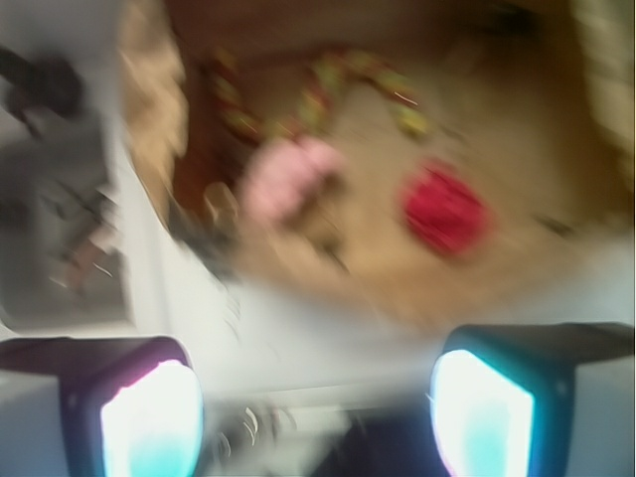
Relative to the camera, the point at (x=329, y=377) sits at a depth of 9.0 inches.
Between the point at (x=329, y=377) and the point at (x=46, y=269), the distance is 9.2 inches.
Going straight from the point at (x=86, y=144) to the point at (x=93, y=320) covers 5.5 inches.
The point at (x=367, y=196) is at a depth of 9.3 inches.
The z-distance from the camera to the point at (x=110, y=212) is 9.7 inches.
